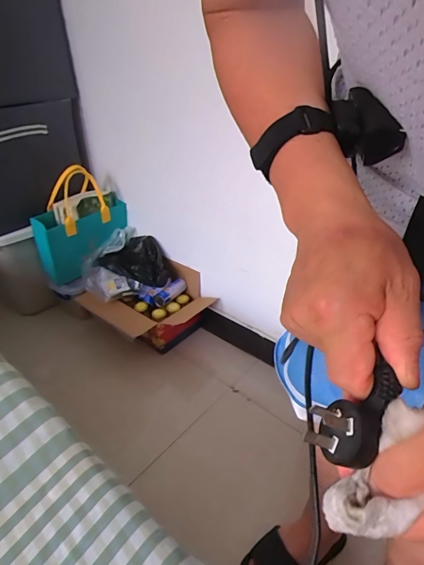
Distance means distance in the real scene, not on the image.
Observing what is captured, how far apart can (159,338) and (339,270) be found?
1.149m

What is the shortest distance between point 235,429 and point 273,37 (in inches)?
40.68

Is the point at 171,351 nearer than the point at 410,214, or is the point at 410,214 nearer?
the point at 410,214

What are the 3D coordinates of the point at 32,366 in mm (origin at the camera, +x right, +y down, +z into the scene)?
(-716, 334, 1460)

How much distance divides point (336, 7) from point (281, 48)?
3.21 inches

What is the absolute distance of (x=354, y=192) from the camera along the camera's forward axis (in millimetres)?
253

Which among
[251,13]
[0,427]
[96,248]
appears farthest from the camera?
[96,248]

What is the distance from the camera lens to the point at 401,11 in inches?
7.10

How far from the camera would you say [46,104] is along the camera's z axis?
4.466ft

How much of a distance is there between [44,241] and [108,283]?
0.270 meters

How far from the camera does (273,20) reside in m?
0.293

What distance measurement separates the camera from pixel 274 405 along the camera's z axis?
1156 millimetres

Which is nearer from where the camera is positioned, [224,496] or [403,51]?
[403,51]

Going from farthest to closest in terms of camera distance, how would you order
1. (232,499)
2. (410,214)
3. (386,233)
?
1. (232,499)
2. (410,214)
3. (386,233)

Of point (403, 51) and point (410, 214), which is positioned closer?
point (403, 51)

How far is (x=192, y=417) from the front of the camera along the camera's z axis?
1133mm

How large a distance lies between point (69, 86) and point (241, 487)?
154.4 centimetres

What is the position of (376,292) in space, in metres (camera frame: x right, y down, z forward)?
(0.094, 0.005, 0.209)

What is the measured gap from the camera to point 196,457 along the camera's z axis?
1.040m

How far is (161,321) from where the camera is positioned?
1288 mm

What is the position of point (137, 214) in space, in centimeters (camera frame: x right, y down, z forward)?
(-31.1, -28.5, 152.8)

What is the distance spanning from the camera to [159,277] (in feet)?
4.450

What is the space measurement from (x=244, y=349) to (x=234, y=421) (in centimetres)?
28.0
